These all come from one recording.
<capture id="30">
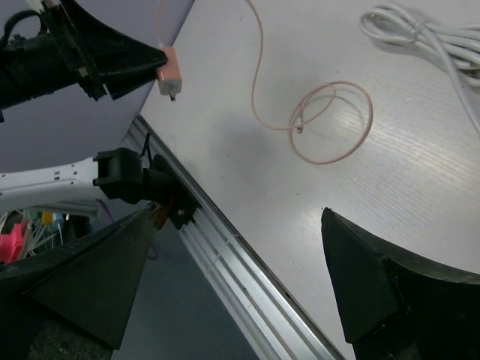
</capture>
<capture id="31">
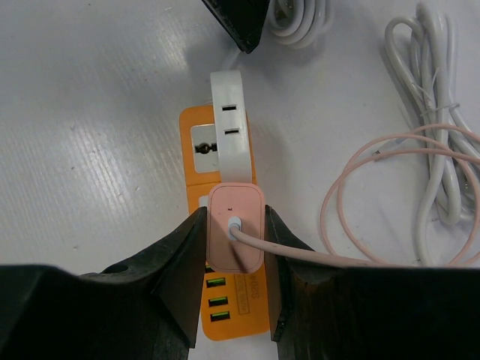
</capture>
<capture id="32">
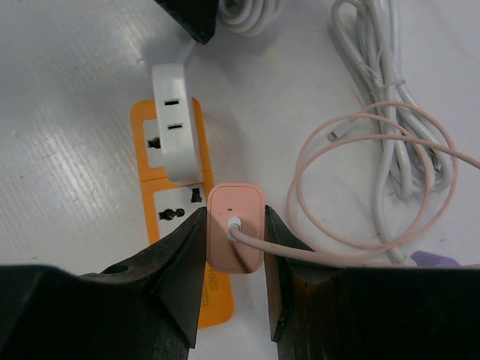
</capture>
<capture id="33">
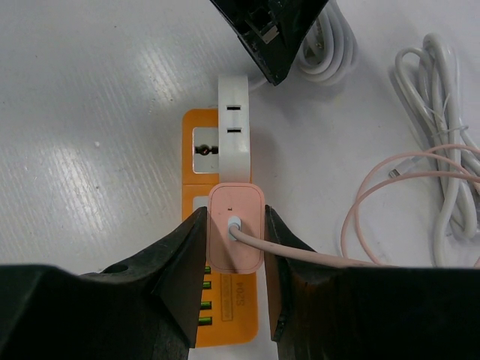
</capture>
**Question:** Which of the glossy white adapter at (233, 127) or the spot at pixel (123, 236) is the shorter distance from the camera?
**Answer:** The glossy white adapter at (233, 127).

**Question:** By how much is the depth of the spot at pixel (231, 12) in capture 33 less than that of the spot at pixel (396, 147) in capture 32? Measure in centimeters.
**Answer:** 6.4 centimeters.

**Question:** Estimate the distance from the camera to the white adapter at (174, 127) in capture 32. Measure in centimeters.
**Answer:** ~15.6 centimeters.

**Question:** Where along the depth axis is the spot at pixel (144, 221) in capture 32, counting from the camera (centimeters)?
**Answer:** ~22.3 centimeters.

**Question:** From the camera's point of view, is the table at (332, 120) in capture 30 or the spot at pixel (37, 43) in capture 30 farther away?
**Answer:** The table at (332, 120) in capture 30.

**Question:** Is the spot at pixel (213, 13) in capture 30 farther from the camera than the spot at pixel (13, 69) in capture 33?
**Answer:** Yep.

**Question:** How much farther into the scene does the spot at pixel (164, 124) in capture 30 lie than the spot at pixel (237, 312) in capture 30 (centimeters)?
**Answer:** ~25.7 centimeters.

